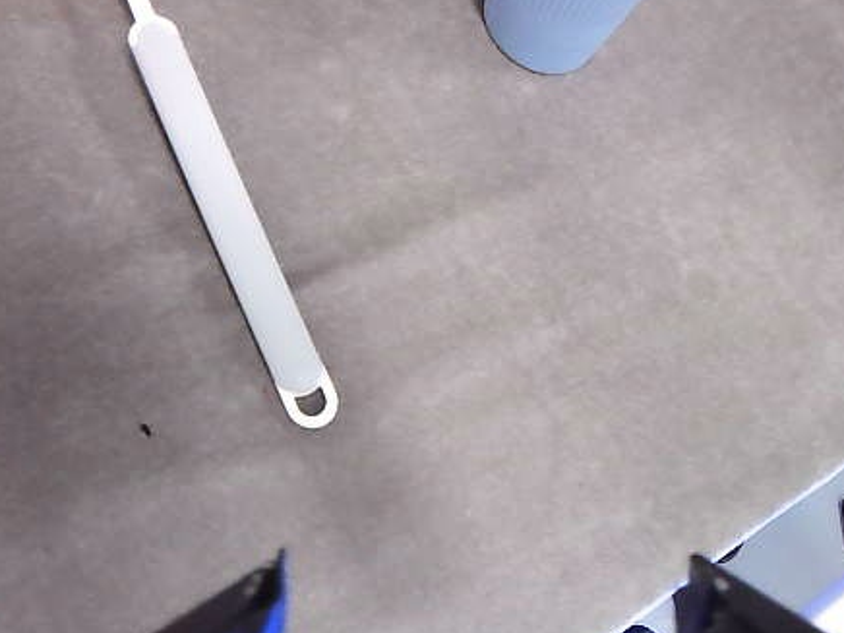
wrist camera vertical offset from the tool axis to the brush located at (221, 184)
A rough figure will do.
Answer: up: 4 cm
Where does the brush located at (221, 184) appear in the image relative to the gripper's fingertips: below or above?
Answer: above
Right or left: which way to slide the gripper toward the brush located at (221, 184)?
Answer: left
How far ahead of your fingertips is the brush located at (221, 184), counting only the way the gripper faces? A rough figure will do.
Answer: 22 cm
